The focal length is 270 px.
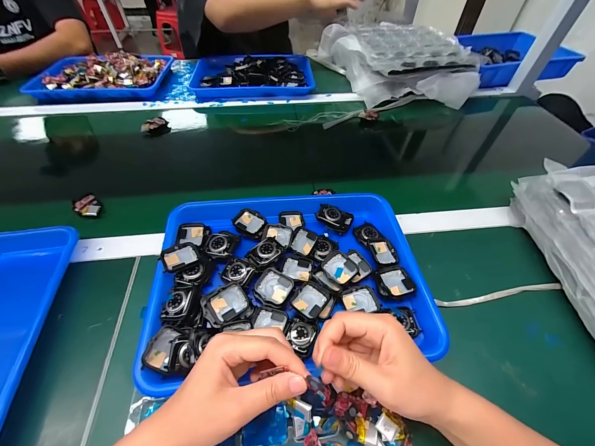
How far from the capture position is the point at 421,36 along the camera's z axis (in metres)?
0.76

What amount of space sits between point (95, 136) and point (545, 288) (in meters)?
1.72

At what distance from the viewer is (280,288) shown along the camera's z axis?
33.4 centimetres

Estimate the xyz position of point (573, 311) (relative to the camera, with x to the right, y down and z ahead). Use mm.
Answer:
(344, 111, 336)

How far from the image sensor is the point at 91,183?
1419 mm

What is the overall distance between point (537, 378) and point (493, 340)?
4.9 centimetres

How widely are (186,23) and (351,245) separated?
0.92 meters

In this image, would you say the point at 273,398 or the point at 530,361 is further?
the point at 530,361

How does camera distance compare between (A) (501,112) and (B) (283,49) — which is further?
(B) (283,49)

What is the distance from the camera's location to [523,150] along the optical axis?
2.422 feet

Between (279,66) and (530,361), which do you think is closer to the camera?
(530,361)

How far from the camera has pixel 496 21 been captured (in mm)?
1272

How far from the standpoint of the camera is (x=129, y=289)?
0.36 metres

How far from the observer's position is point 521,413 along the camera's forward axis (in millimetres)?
278

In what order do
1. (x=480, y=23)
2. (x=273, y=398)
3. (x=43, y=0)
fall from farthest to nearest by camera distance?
1. (x=480, y=23)
2. (x=43, y=0)
3. (x=273, y=398)

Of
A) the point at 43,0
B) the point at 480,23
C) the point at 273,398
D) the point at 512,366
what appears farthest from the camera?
the point at 480,23

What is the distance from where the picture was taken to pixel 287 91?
0.69m

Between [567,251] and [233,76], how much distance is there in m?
0.78

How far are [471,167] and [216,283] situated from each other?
35.11 inches

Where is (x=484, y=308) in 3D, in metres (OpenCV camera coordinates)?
(0.240, 0.109, 0.344)

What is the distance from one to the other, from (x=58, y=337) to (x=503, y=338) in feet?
1.76

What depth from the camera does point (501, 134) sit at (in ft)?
2.57

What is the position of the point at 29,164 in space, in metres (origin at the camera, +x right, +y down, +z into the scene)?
(-1.203, -0.264, 1.209)
